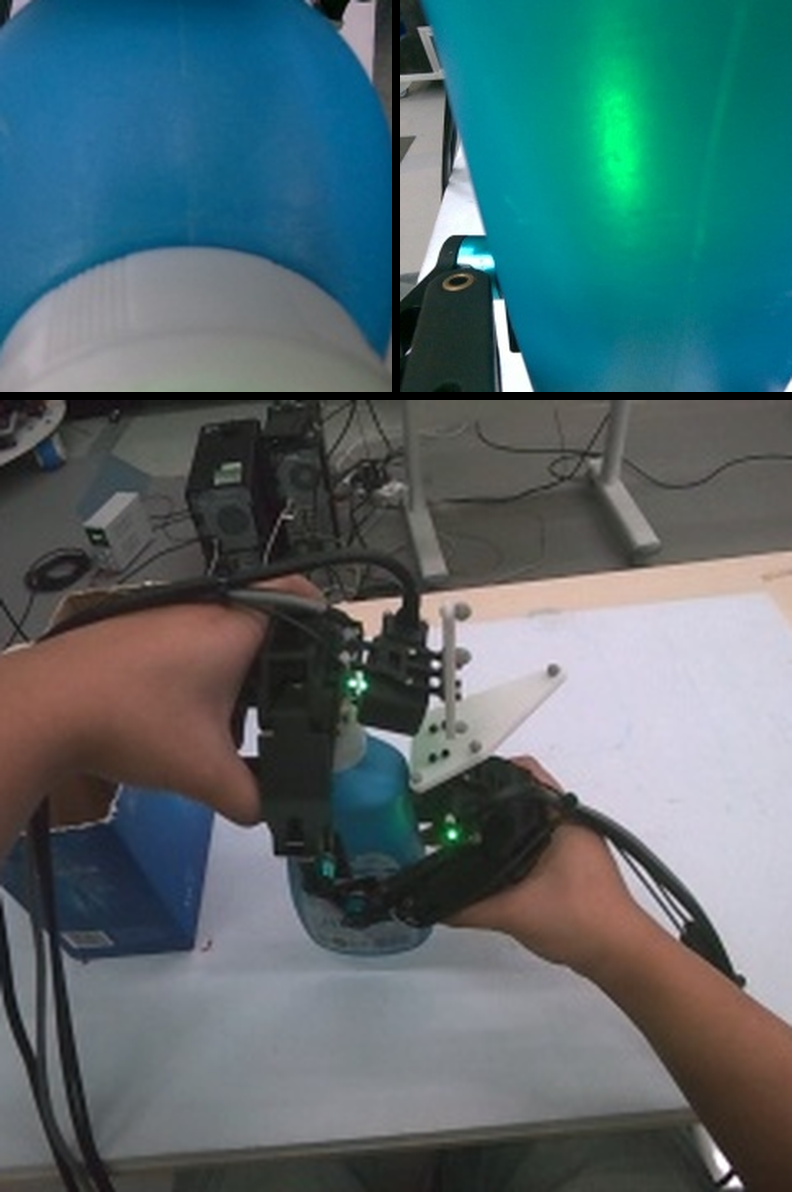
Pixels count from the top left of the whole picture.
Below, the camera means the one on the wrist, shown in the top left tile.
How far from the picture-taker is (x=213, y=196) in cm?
6.6

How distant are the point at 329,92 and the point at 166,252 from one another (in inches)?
1.15

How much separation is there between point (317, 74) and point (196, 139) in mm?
18

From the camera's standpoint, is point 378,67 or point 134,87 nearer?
point 134,87

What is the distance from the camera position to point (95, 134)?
64 mm

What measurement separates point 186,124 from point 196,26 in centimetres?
1.3

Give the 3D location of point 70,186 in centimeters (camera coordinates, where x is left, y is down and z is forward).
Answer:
(1.5, -0.1, 6.3)

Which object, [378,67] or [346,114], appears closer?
[346,114]

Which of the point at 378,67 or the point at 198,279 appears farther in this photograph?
the point at 378,67

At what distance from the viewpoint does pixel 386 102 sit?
37.1cm

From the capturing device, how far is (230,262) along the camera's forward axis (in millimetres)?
64

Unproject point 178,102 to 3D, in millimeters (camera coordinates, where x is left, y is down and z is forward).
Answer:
(2, -11, 65)

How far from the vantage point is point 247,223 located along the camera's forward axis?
2.65 inches

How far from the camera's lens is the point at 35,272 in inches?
2.50

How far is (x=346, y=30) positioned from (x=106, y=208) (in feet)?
0.764

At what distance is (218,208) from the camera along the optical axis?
0.218 ft

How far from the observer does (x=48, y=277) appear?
0.064m
